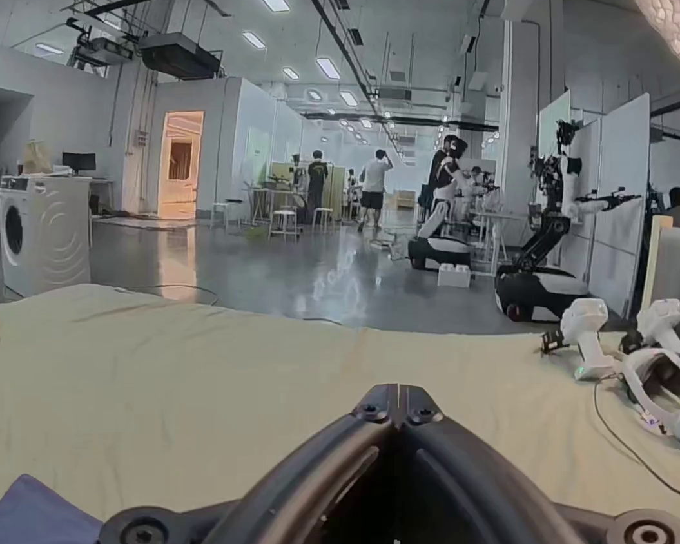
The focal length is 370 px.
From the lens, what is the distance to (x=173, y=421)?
545 mm

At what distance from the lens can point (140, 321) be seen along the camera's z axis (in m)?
0.931

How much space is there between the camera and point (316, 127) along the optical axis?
22.520ft

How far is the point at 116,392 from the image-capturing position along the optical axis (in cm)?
59.3

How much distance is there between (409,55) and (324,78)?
1871 mm

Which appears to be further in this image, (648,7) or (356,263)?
(356,263)

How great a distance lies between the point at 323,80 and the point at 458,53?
2866 millimetres

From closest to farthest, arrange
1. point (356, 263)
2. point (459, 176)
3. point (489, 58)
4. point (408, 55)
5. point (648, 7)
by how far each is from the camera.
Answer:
point (648, 7)
point (459, 176)
point (356, 263)
point (489, 58)
point (408, 55)

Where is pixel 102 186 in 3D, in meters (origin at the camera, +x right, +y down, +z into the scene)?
(-4.762, -1.497, 6.215)

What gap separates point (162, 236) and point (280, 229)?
1.887 metres

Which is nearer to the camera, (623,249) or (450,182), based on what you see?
(623,249)

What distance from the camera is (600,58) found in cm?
468.0

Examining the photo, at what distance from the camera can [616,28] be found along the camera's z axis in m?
4.263

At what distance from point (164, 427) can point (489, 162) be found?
6.908 metres

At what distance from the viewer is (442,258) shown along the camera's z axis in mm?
3786

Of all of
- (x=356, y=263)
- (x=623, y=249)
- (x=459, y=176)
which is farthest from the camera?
(x=356, y=263)

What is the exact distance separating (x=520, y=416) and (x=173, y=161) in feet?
26.154

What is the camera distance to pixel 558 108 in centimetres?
313.4

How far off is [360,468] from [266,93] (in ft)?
26.226

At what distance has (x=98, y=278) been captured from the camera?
298.0 centimetres

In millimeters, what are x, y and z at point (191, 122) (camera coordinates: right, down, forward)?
(-3227, -3007, 6955)

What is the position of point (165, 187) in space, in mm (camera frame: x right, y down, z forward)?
(-3653, -1614, 6958)

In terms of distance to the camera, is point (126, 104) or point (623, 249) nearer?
point (623, 249)
